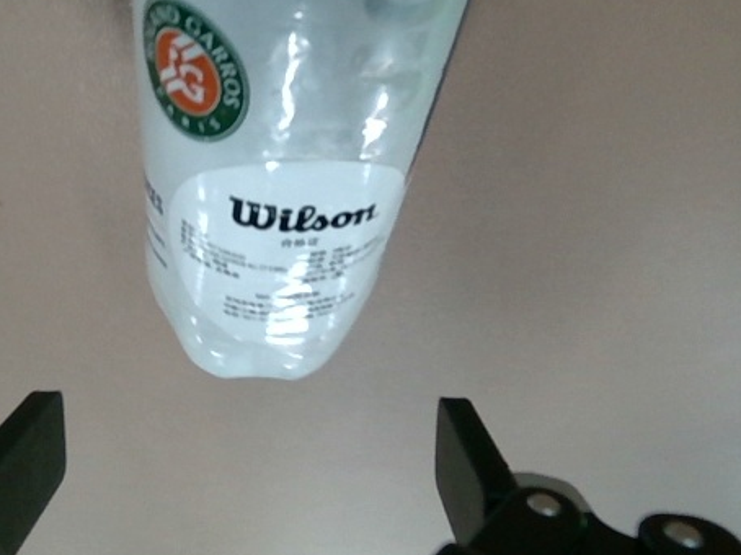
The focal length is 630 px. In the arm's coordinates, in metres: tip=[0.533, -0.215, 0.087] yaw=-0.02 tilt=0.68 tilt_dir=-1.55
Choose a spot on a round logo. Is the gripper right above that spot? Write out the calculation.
Round logo: at (196, 74)
Spot straight below the gripper: (251, 350)
Error right in the picture: about -0.006 m
Error up in the picture: about 0.092 m
Picture right, in the arm's axes = (cos(yaw), sin(yaw)) = (cos(-0.02), sin(-0.02)) = (1.000, -0.020)
Picture up, in the arm's axes = (-sin(yaw), cos(yaw)) = (0.020, 1.000)
Move = error right * picture right + error up * picture up = -0.006 * (1.000, -0.020) + 0.092 * (0.020, 1.000) = (-0.004, 0.092) m
Goal = tip + move = (0.533, -0.215) + (-0.004, 0.092) = (0.529, -0.123) m
Distance to move = sqrt((-0.004)^2 + 0.092^2) = 0.092 m
Lined up (within 0.02 m)? 0.092 >= 0.02, so no
